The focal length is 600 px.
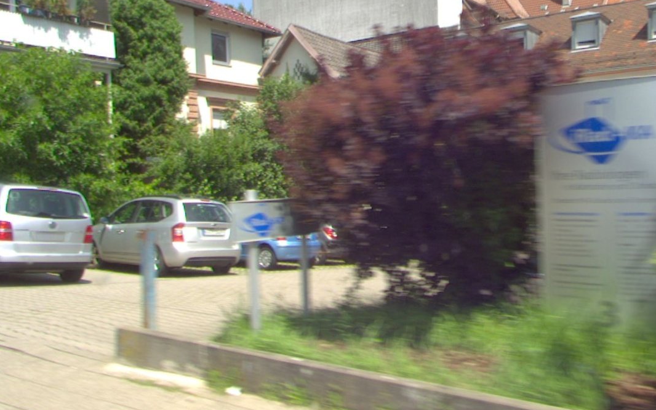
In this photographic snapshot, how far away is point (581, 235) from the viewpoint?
4306 mm

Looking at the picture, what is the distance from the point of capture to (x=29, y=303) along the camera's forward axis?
27.3 ft

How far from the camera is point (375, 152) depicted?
15.3 ft

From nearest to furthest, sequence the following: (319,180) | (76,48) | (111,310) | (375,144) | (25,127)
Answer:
1. (375,144)
2. (319,180)
3. (111,310)
4. (25,127)
5. (76,48)

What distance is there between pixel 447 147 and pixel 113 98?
13.1 m

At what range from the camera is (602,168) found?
4189mm

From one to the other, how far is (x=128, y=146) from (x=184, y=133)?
7.34 ft

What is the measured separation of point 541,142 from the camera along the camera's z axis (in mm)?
4464

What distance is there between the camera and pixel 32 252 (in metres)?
10.4

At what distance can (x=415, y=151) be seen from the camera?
443 centimetres

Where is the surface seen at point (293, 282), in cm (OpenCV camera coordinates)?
(-63, 145, 1199)

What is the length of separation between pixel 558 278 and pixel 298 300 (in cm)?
523

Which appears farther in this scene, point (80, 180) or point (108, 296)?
point (80, 180)

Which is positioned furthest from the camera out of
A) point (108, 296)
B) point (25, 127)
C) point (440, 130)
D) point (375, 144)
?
point (25, 127)

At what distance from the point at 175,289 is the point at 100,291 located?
1.10 m

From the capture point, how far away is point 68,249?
10.8 metres

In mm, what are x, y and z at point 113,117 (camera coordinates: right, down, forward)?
(-5339, -2134, 16030)

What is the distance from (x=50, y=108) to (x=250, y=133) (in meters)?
7.27

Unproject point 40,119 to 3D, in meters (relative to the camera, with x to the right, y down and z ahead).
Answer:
(-6.08, -1.78, 13.81)

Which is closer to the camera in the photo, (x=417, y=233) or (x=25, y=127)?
(x=417, y=233)

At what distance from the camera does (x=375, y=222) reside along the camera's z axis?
4841 mm

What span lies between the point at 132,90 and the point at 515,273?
15.5 metres
